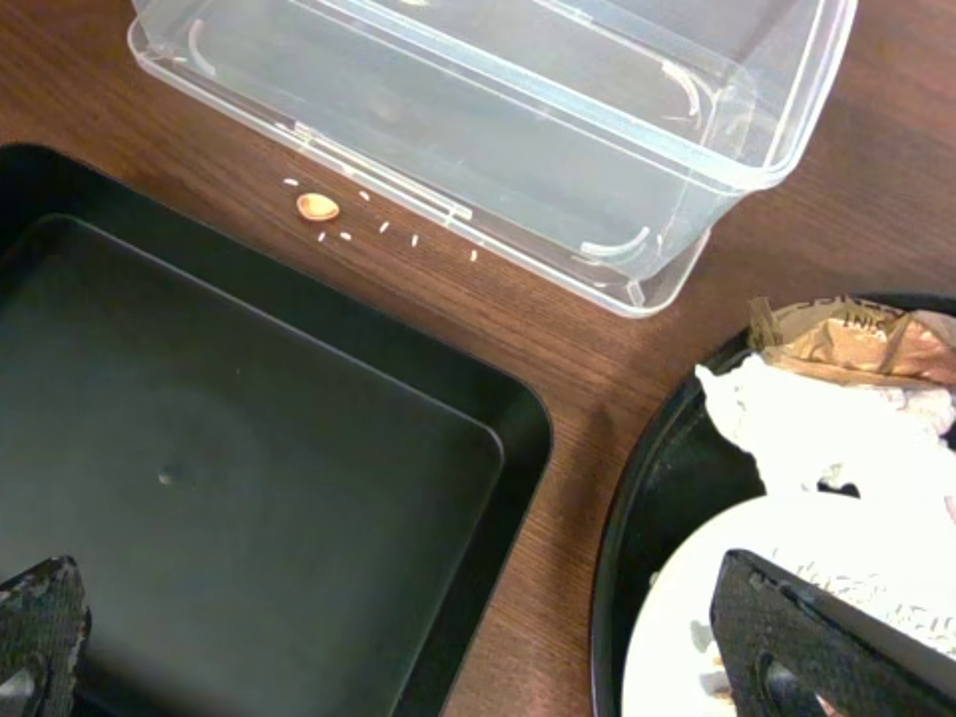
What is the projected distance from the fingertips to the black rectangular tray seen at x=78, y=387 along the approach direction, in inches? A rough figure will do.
For the fingertips to be even with the black rectangular tray seen at x=78, y=387, the arm must advance 7 inches.
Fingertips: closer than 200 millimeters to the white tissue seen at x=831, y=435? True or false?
False
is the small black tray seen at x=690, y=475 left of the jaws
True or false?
False
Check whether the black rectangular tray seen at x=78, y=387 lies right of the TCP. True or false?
False
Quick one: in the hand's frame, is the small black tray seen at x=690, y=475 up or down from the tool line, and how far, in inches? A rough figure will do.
The TCP, moving up or down in the tool frame to center on the small black tray seen at x=690, y=475, needs to go 4 inches down.
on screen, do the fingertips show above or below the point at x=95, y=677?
In the image, the fingertips are above the point at x=95, y=677.
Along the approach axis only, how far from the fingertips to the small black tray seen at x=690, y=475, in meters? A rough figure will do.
The forward distance from the fingertips along the gripper's axis to the small black tray seen at x=690, y=475 is 0.17 meters.
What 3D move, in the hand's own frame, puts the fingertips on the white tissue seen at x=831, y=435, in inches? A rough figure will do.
The hand-frame displacement from the fingertips to the white tissue seen at x=831, y=435 is 7 inches right, 3 inches down and 6 inches forward.
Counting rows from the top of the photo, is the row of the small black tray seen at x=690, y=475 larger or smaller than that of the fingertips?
The row number is smaller for the small black tray seen at x=690, y=475.
